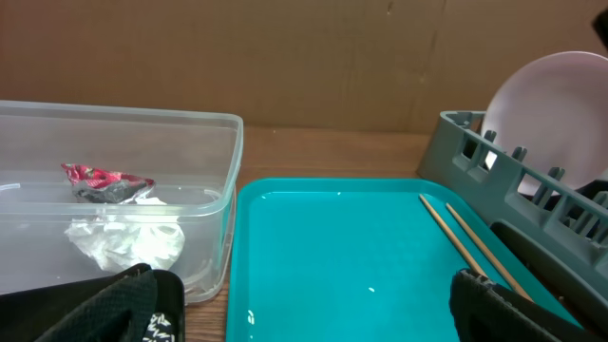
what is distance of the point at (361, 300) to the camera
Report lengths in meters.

0.283 m

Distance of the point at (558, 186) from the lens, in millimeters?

306 mm

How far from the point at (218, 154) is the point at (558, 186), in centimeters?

36.9 cm

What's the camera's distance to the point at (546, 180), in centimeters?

31.7 cm

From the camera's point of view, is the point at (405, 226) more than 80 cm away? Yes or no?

no

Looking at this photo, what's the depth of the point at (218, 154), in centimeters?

37.7 cm

